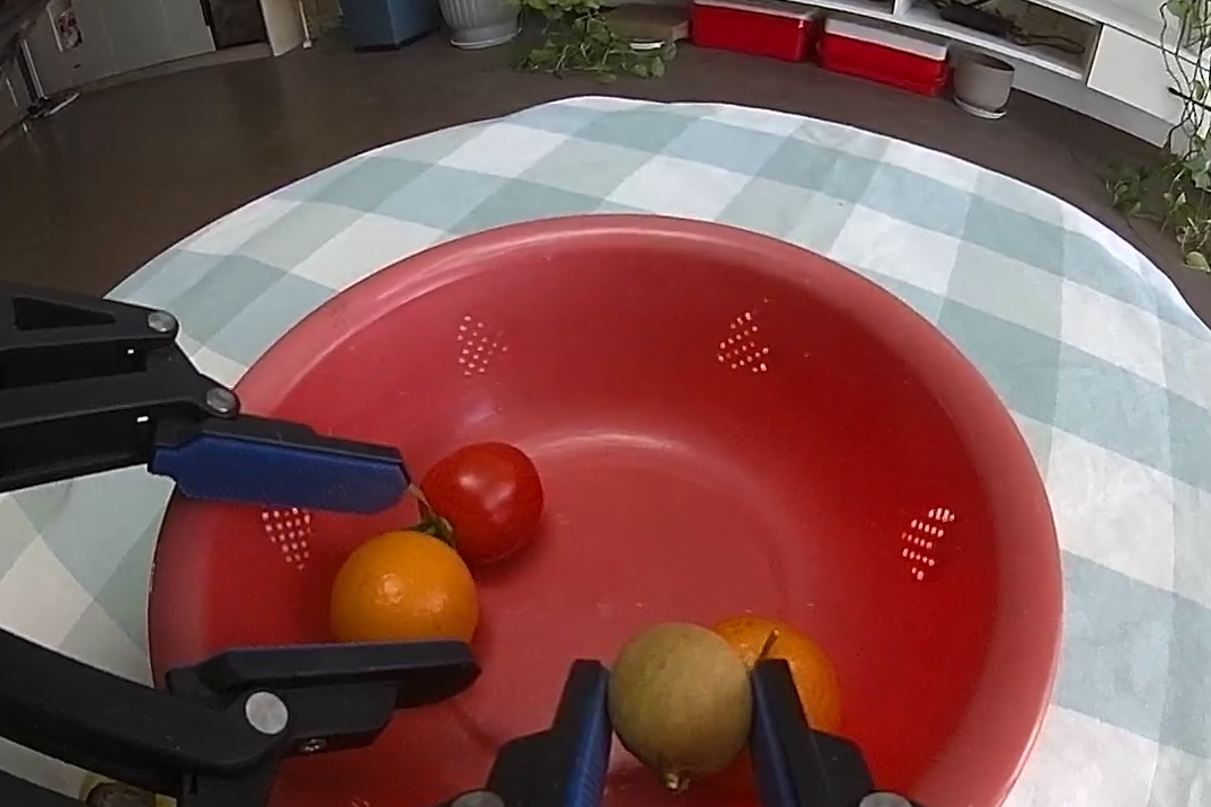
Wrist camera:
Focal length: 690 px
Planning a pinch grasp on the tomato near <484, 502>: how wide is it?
0.027 m
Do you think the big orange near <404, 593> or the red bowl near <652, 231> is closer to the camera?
The big orange
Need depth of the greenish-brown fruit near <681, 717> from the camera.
0.106 m
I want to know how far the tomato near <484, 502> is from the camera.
0.169 m
